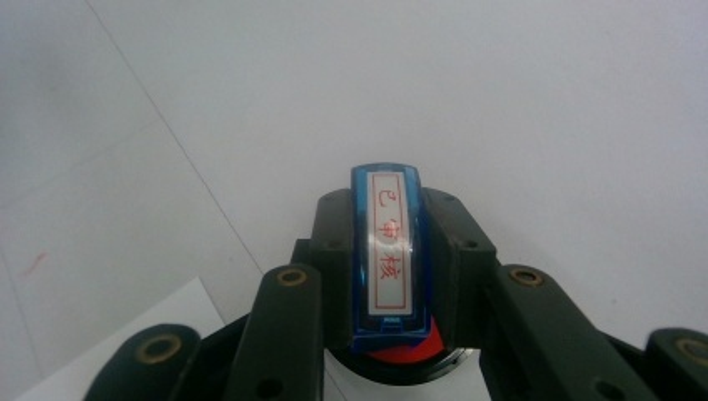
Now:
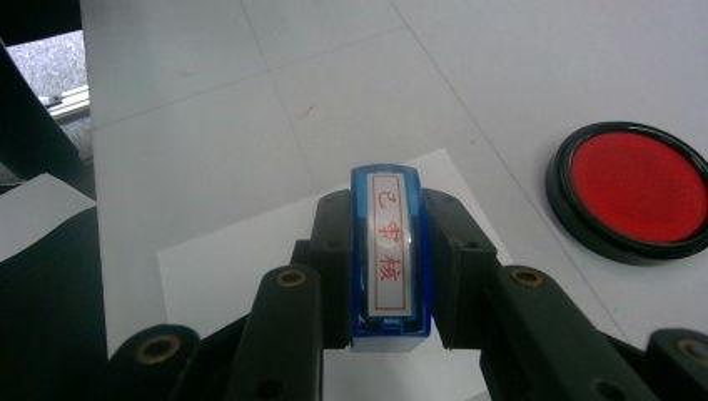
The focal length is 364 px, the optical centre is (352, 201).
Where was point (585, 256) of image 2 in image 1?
[357, 384]
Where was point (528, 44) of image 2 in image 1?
[295, 113]
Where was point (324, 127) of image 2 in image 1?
[56, 280]
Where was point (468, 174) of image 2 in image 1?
[225, 305]
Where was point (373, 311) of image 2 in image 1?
moved
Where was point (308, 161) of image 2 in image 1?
[32, 334]
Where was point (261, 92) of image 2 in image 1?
out of view
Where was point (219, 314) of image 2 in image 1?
out of view
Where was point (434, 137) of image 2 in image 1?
[188, 263]
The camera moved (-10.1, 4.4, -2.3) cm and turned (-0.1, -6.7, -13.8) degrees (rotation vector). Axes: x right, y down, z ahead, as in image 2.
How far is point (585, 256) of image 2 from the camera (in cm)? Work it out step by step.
Match in image 1: (357, 384)
Lens distortion: small
Without the rotation = (357, 384) rotated by (0.1, 6.7, 13.8) degrees = (355, 384)
Disparity in x = 355 - 585 = -230 px
Pixels from centre = 355 - 352 = 3 px
Depth = (focal length · move right - pixels from centre · move ahead) / disparity = (364 · (-10.1) - 3 · (-2.3)) / (-230) = (-3676.4 - (-6.9)) / (-230) = -3669.5 / (-230) = 16.0 cm
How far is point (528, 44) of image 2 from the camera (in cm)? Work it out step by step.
Match in image 1: (295, 113)
Lens distortion: small
Without the rotation = (295, 113) rotated by (0.1, 6.7, 13.8) degrees = (360, 107)
Disparity in x = 360 - 528 = -168 px
Pixels from centre = 360 - 352 = 8 px
Depth = (focal length · move right - pixels from centre · move ahead) / disparity = (364 · (-10.1) - 8 · (-2.3)) / (-168) = (-3676.4 - (-18.4)) / (-168) = -3658 / (-168) = 21.8 cm
